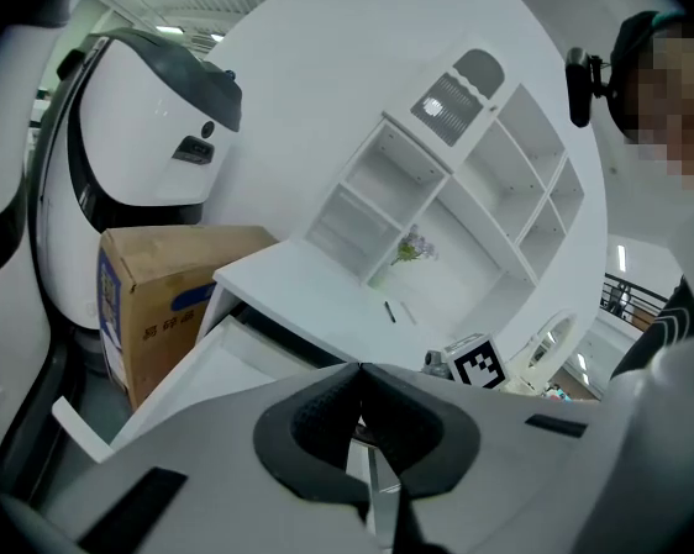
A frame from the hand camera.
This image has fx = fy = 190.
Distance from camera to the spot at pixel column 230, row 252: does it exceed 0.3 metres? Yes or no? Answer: Yes.
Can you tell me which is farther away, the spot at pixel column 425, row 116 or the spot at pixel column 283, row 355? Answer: The spot at pixel column 425, row 116.
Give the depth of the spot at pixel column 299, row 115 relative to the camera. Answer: 0.702 metres.
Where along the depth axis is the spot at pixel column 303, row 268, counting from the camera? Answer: 0.491 metres.
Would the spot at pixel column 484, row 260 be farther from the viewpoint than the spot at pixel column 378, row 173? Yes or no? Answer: Yes.
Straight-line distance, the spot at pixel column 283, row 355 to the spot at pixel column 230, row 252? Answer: 0.317 metres.
